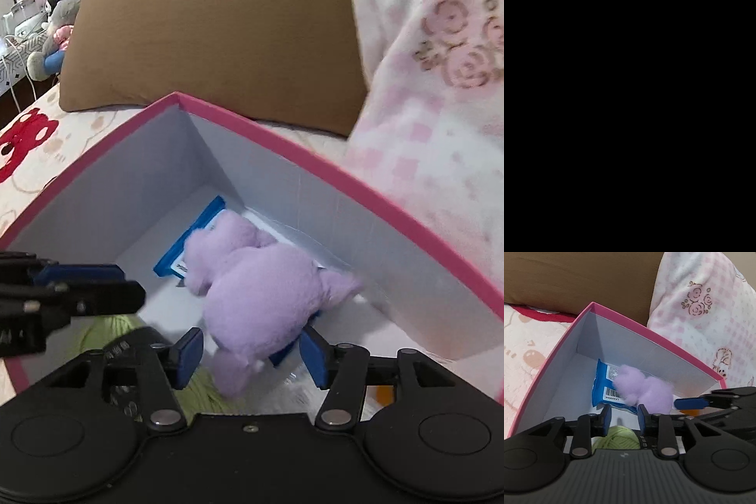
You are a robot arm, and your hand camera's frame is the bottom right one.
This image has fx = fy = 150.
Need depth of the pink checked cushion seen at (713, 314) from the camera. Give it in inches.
Roughly 10.9 inches.
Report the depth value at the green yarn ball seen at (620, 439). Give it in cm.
About 15.0 centimeters.
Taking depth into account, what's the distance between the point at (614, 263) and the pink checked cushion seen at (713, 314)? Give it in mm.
232 millimeters
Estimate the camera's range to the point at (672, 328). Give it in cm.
Estimated at 28.0 centimeters.
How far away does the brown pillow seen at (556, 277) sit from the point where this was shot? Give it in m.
Roughly 0.223 meters from the viewpoint.
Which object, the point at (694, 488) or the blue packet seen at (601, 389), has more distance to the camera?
That would be the blue packet seen at (601, 389).
